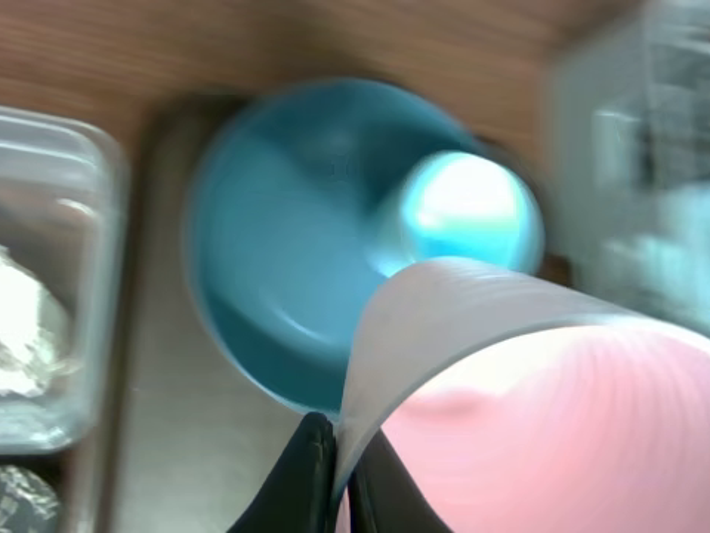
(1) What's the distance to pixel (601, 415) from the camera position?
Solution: 10.9 cm
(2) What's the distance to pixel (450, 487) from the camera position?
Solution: 11.9 cm
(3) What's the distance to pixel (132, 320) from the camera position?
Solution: 28.1 cm
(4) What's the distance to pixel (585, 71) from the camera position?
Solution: 36.9 cm
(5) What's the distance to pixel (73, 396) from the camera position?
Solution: 26.6 cm
